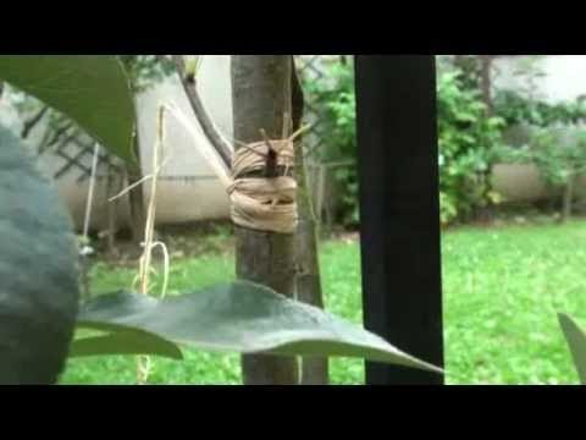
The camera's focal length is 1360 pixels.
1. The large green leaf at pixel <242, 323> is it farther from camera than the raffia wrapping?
No.
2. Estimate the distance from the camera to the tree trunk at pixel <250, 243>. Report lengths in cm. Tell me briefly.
65.8 centimeters.
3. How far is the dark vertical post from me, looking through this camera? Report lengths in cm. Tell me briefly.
63.1 centimeters or so.
